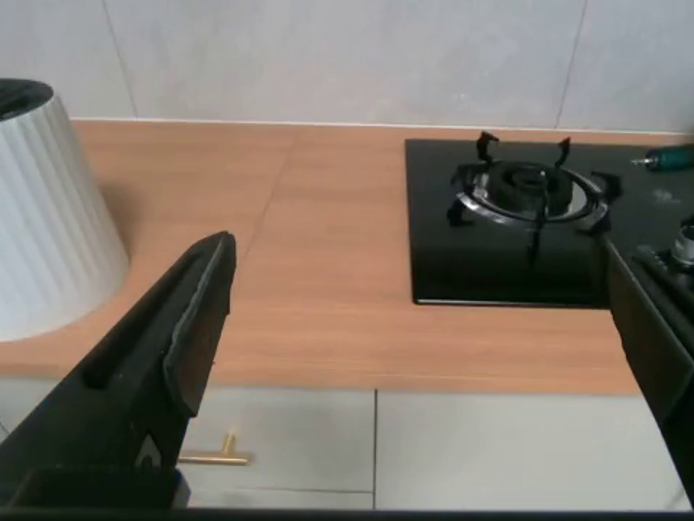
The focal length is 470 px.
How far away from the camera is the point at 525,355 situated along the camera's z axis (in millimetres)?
435

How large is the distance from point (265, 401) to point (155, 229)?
0.26m

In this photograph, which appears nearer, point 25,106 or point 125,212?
point 25,106

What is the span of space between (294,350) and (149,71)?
0.69 metres

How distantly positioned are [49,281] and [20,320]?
49 millimetres

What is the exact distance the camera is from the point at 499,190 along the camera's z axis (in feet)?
2.06

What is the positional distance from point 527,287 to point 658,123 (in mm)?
634

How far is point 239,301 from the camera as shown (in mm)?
496

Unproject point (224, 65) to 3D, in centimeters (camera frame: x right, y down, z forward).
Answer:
(-21.9, -35.0, 86.7)

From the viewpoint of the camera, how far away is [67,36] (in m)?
0.86

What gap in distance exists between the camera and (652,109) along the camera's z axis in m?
0.86

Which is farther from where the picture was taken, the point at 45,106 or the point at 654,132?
the point at 654,132

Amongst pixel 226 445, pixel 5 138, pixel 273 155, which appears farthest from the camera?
pixel 273 155

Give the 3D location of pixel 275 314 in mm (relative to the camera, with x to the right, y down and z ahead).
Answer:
(-71, 55, 482)

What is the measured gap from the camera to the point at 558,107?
2.865 feet

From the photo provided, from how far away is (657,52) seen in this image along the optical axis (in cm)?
79.9

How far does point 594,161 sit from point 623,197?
10.4 centimetres

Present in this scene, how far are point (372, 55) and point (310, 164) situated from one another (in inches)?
10.19

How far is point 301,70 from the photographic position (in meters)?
0.86

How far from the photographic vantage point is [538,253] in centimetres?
54.4

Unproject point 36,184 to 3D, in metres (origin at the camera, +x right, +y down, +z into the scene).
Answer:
(-0.256, -0.063, 0.409)

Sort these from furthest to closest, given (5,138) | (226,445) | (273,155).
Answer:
(273,155)
(226,445)
(5,138)
